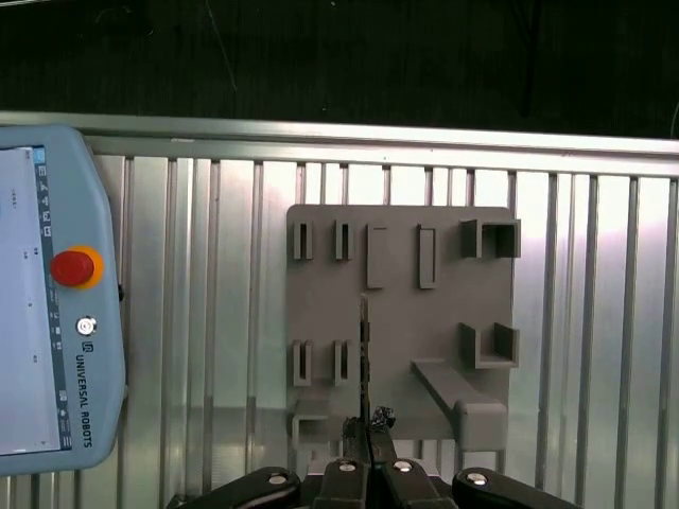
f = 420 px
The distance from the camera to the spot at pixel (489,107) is 1.20 meters.
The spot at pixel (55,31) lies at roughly 1.16 meters from the camera.
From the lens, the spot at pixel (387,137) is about 0.39 meters away.
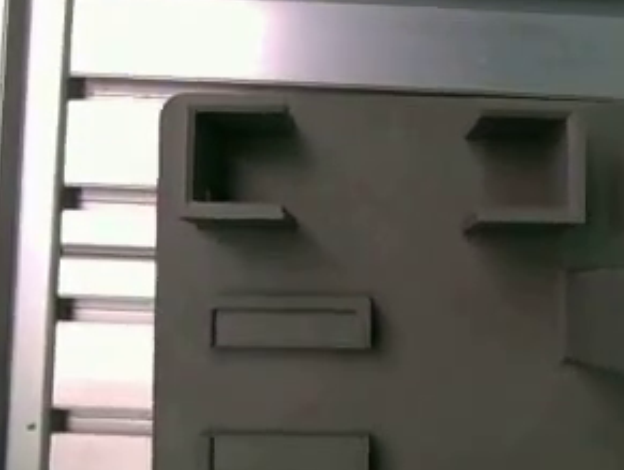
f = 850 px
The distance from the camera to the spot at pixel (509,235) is 0.30 meters.
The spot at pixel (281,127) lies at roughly 0.29 meters from the camera.
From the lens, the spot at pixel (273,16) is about 0.31 meters away.
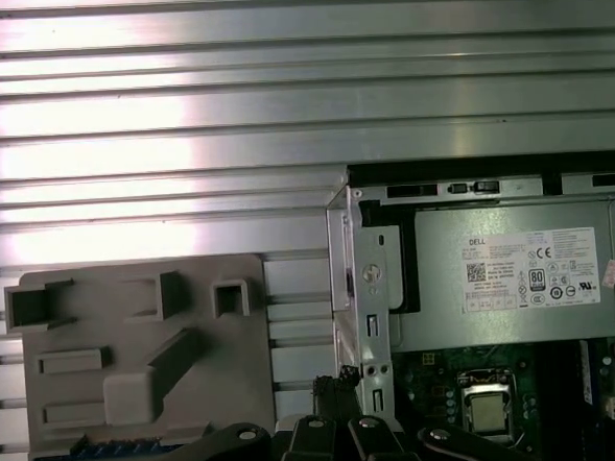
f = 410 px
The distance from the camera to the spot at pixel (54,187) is 0.38 meters.
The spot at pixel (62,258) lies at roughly 0.38 meters from the camera.
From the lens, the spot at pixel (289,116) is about 0.39 meters away.
